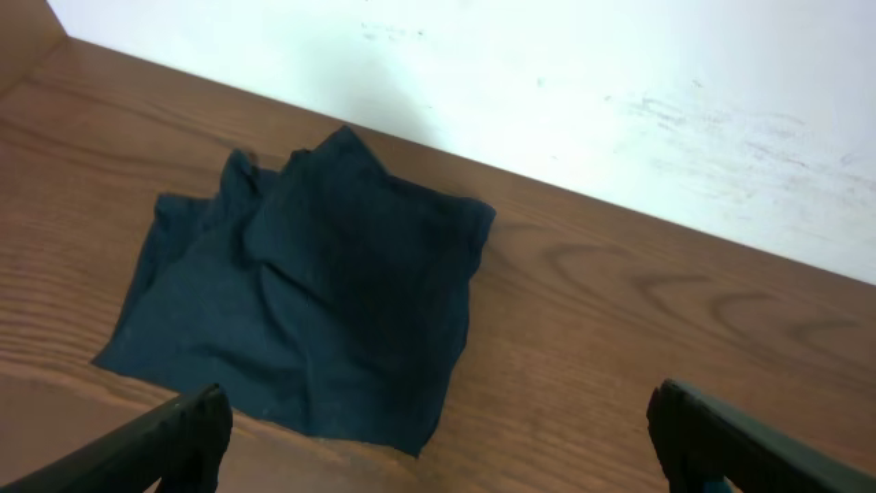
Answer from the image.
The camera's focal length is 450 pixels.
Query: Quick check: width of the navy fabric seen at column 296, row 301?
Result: Something like 0.316 m.
